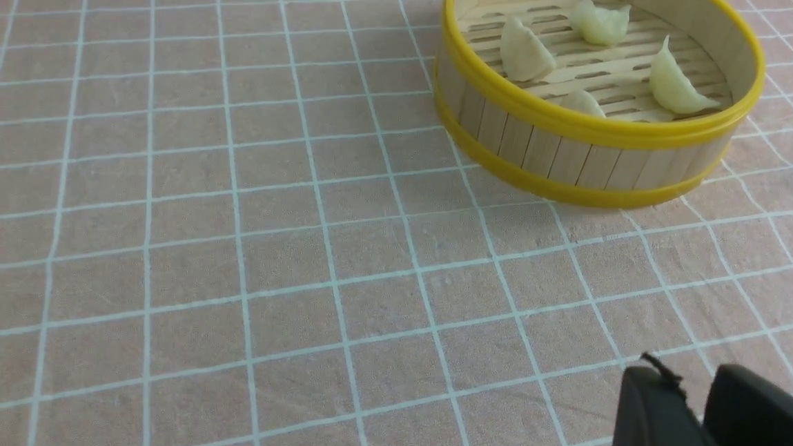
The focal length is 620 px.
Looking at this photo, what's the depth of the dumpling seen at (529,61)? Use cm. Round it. Approx. 42 centimeters
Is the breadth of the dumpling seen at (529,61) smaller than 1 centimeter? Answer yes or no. No
